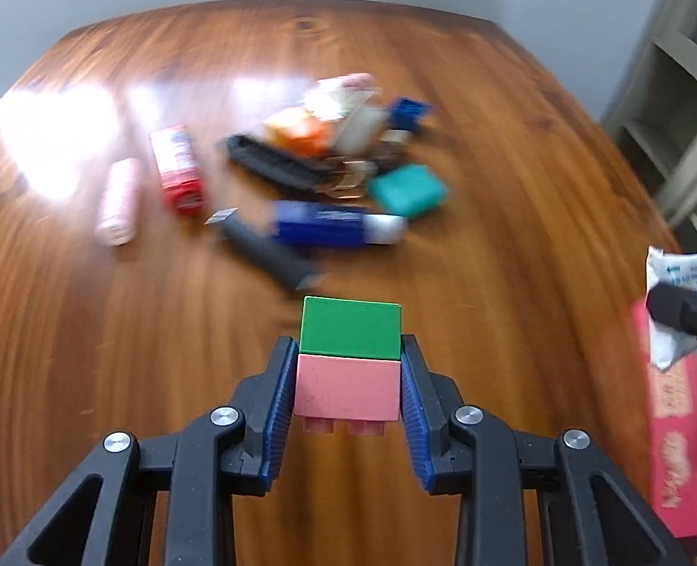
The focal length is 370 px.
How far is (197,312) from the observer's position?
22.3 centimetres

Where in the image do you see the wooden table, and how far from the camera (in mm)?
(51,332), 197 mm

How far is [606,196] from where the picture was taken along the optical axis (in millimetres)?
339

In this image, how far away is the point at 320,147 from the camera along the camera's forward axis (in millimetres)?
280

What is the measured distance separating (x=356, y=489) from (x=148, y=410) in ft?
0.424

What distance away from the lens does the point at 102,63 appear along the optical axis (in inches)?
15.32

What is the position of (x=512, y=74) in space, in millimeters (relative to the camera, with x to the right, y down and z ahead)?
(264, -325, 469)

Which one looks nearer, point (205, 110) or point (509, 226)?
point (509, 226)

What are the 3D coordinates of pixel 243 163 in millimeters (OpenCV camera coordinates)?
(-87, -97, 280)

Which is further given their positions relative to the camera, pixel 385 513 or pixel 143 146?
pixel 143 146

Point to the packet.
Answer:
[678,267]

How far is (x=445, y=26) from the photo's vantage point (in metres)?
0.547

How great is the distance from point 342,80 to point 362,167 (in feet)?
0.376

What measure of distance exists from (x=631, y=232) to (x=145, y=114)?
1.821 feet

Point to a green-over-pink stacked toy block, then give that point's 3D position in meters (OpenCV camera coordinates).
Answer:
(348, 385), at (0.000, 0.031, 0.106)

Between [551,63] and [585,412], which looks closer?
[585,412]

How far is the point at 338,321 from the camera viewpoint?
11.2 centimetres

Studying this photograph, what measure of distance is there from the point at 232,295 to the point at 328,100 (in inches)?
8.39

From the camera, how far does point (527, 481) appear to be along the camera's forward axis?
2.55 inches

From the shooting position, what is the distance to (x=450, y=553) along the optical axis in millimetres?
163
